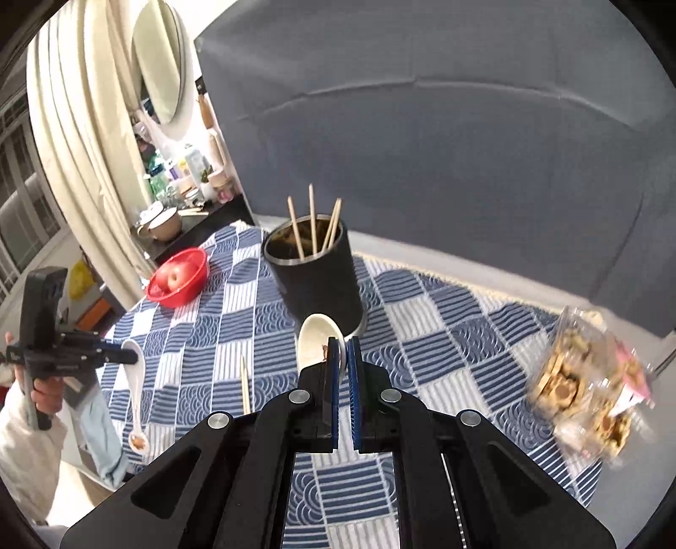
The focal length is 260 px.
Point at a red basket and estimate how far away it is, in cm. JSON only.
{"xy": [186, 292], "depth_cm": 48.2}
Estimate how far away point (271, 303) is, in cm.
46.8
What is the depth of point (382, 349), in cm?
35.3
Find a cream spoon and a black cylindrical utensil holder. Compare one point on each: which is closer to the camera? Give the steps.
Cream spoon: at (315, 342), depth ≈ 14.2 cm
Black cylindrical utensil holder: at (319, 279), depth ≈ 29.0 cm
Depths: 14.2 < 29.0
Answer: cream spoon
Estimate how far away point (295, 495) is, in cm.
22.2
